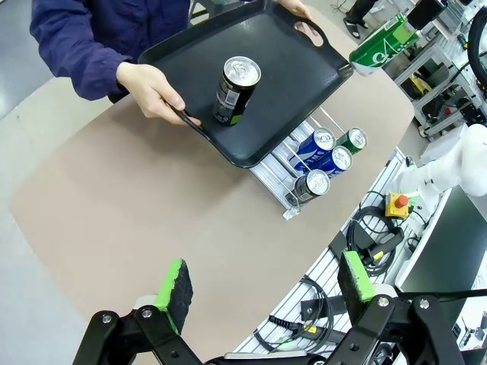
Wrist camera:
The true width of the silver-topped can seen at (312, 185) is 2.0 inches.
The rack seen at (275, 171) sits 25.2 inches from the camera.
